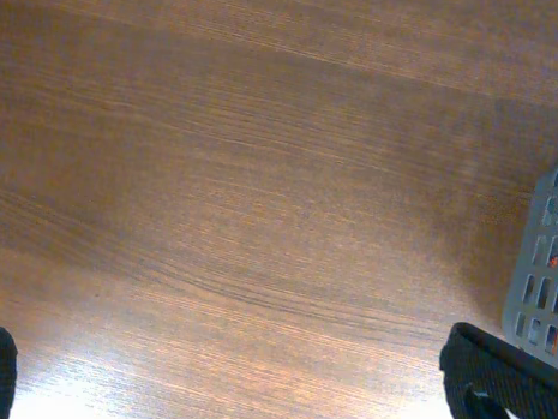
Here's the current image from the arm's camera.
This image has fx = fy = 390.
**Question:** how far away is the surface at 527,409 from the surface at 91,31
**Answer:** ~496 mm

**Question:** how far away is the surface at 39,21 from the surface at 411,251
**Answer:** ~487 mm

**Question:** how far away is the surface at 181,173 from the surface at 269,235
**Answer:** ~116 mm

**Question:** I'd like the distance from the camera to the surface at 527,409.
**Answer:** ~71 mm

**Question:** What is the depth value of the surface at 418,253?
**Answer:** ~414 mm

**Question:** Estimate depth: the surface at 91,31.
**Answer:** ~424 mm

